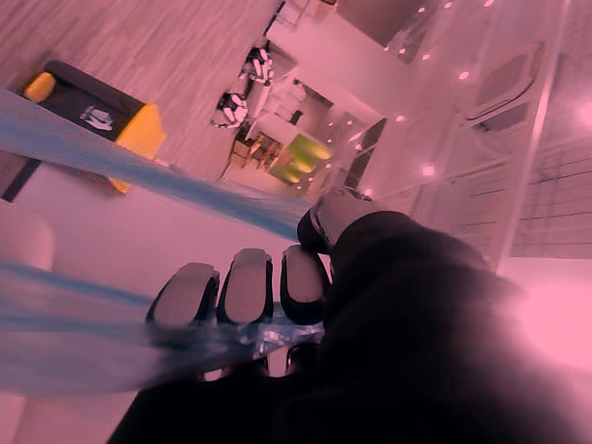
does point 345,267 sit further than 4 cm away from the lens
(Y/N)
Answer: Y.
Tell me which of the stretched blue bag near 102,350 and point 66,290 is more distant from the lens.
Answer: Point 66,290.
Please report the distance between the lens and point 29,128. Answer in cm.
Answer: 19.8 cm.
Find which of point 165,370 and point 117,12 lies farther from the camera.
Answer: Point 117,12.
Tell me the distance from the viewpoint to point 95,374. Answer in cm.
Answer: 7.1 cm.
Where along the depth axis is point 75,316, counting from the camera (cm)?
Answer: 11.0 cm.
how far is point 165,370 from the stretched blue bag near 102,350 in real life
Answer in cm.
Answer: 2.1 cm.
